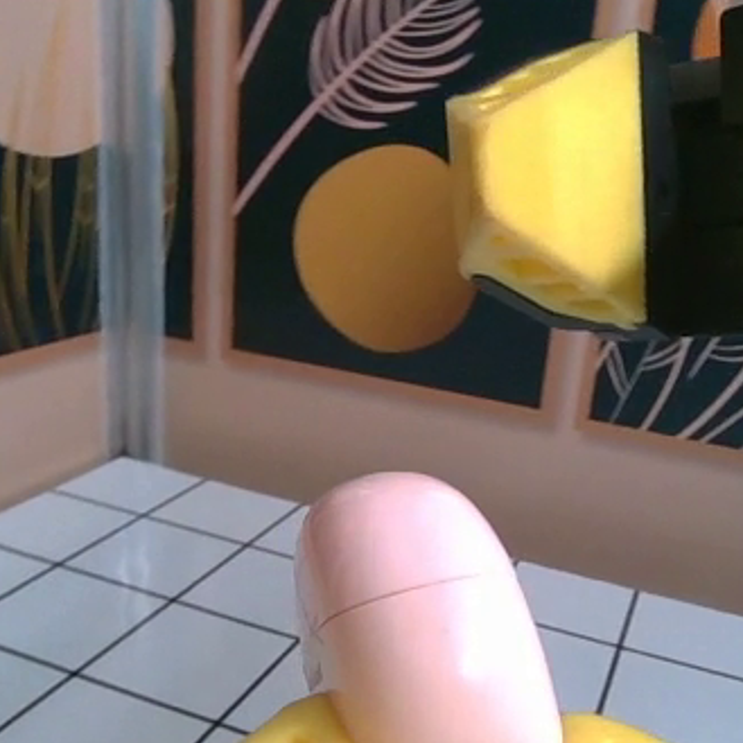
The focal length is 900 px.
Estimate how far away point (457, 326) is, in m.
0.783
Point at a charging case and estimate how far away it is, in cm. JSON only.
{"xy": [412, 685], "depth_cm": 7.7}
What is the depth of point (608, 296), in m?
0.174
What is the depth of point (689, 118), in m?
0.197
